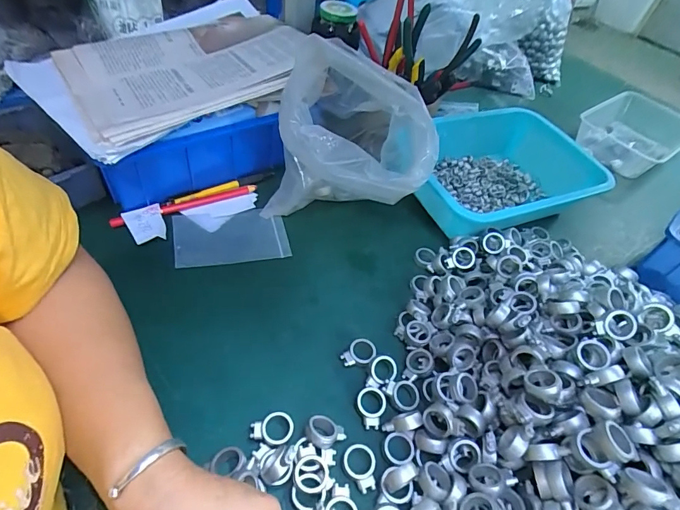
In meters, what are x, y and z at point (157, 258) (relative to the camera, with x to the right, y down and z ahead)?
(-0.200, 0.004, 0.431)

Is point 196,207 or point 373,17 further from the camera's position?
point 373,17

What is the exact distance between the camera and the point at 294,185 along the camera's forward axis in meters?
0.495

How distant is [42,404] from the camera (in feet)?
0.721

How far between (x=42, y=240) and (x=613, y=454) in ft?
1.325

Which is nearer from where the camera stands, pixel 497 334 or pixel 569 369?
pixel 569 369

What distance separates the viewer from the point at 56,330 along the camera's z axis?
10.28 inches

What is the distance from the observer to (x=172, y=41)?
1.875ft

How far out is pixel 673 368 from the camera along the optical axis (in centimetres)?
31.1

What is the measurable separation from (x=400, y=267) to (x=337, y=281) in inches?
3.09

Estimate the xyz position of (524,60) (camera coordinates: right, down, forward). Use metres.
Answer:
(0.349, -0.368, 0.744)

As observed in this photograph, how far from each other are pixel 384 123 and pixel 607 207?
1.199 ft

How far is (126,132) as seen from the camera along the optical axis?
401 mm

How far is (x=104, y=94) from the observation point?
46.6cm

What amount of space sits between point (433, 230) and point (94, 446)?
1.333ft

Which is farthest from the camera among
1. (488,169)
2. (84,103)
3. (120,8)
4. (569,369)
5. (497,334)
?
(120,8)

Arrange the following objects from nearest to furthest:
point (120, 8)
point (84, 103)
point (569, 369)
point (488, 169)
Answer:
point (569, 369) → point (84, 103) → point (488, 169) → point (120, 8)

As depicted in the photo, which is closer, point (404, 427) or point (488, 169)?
point (404, 427)

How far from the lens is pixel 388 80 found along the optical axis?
0.420 metres

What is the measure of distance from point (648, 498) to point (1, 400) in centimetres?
37.5

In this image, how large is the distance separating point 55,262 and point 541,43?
85.9 cm

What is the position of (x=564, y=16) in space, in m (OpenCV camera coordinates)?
(0.420, -0.447, 0.738)

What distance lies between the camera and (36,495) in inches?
7.99
